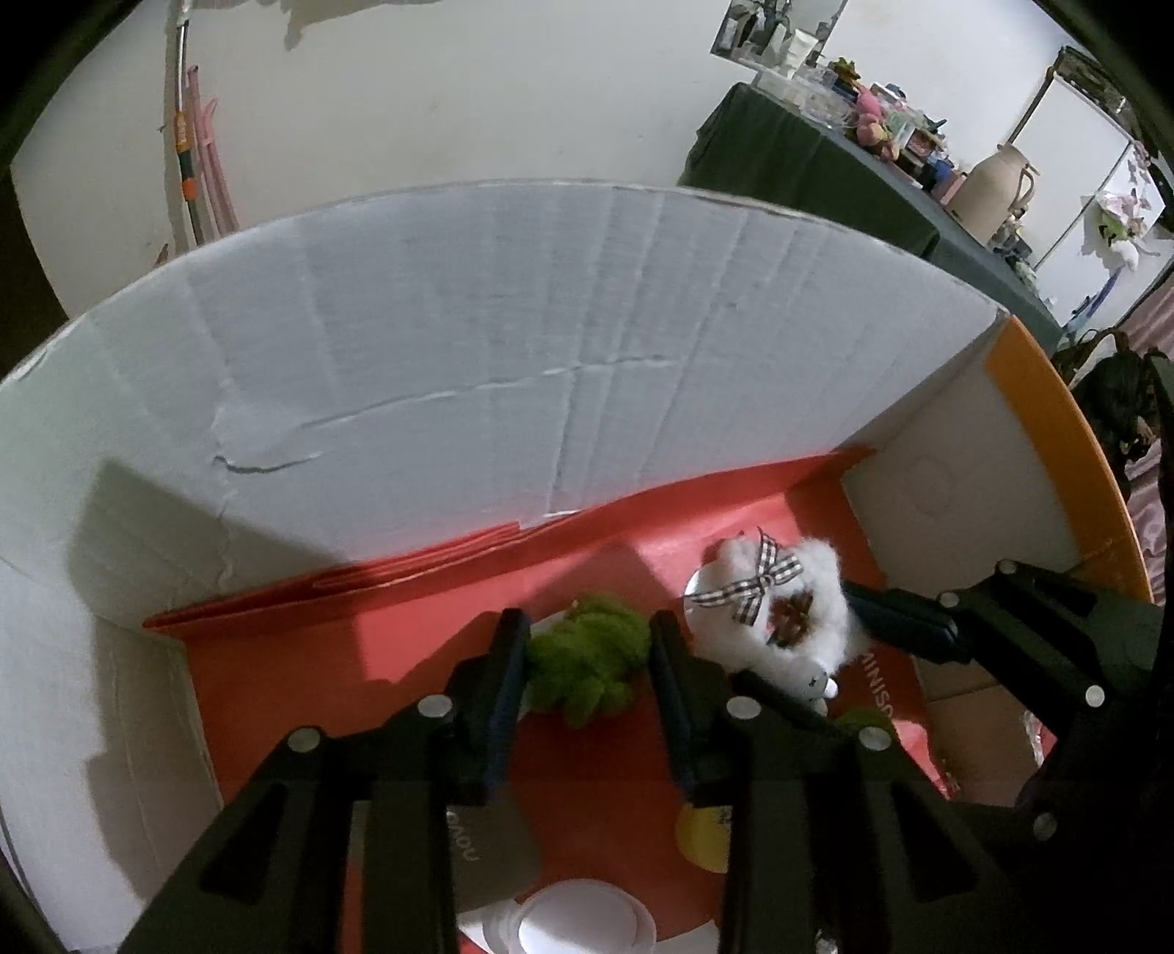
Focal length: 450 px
For the green fuzzy scrunchie at (587,660) versus the white cardboard box at (513,352) in the camera frame, the vertical direction is down.
versus the green fuzzy scrunchie at (587,660), the white cardboard box at (513,352) in camera depth: closer
